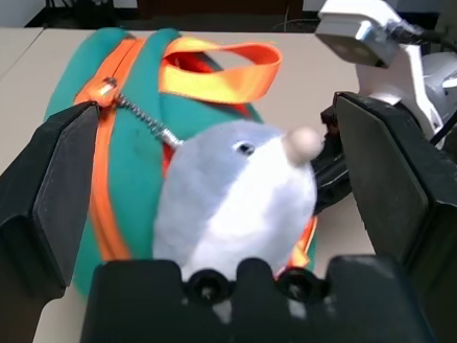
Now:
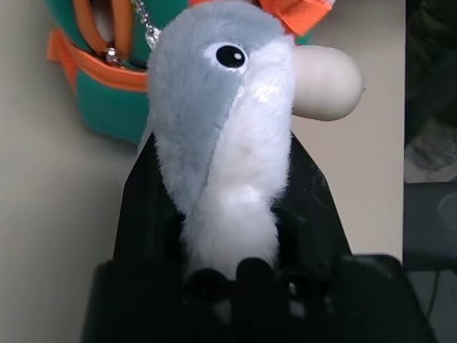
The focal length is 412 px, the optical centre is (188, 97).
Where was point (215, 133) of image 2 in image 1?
moved
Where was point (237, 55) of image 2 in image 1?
moved
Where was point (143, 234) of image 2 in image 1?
on the gripper
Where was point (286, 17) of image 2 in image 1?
hidden
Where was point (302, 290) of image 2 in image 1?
on the gripper
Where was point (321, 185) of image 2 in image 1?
on the gripper
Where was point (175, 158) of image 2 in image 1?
moved
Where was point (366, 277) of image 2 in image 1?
on the gripper
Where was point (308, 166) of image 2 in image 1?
on the gripper
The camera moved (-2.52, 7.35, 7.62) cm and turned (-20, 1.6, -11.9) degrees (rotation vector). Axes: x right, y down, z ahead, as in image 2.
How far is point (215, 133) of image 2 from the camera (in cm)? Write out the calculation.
Match in image 1: it moved, so can't triangulate
Estimated depth ≈ 8.2 cm
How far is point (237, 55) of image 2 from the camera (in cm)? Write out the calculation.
Match in image 1: it moved, so can't triangulate
Estimated depth ≈ 8.8 cm
